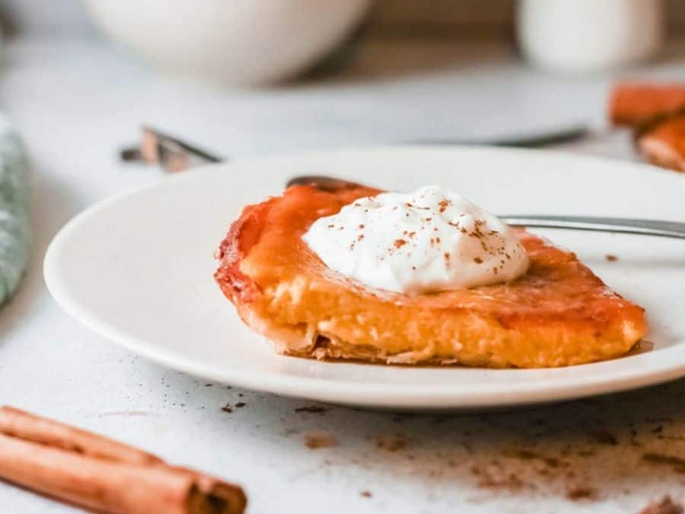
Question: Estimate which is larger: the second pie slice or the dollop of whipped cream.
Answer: the second pie slice

